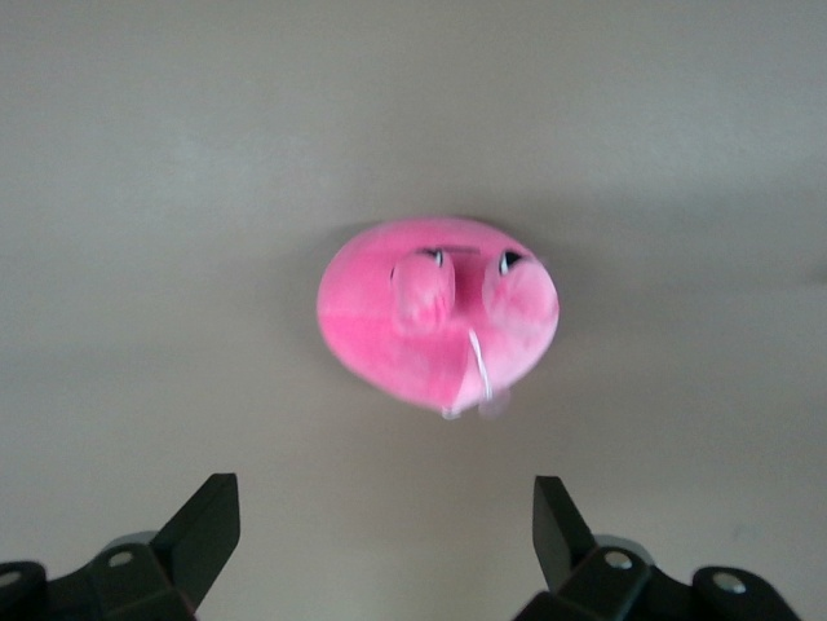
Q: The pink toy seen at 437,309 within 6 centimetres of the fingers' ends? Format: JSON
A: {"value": false}
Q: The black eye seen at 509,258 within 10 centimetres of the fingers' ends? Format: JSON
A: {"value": false}
